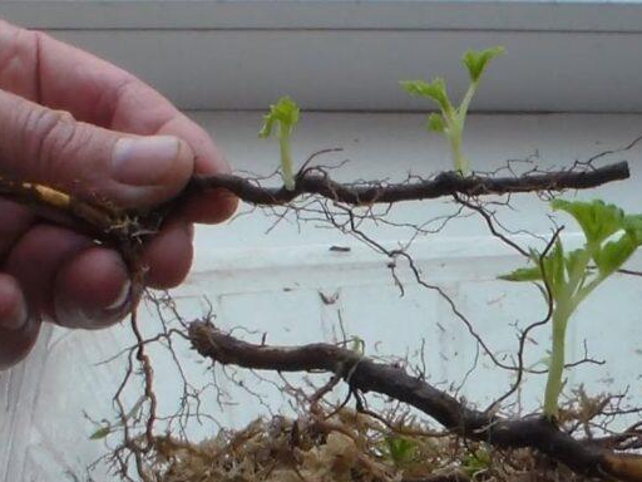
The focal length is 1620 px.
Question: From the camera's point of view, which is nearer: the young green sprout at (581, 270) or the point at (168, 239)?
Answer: the young green sprout at (581, 270)

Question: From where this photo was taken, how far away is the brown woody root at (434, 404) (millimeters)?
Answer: 406 millimeters

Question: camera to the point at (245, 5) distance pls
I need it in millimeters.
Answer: 594 millimeters

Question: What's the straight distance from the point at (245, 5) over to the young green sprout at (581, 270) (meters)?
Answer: 0.243 meters

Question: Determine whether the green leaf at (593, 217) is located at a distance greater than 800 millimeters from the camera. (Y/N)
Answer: N

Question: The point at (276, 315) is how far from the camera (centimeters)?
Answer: 54.8 centimeters

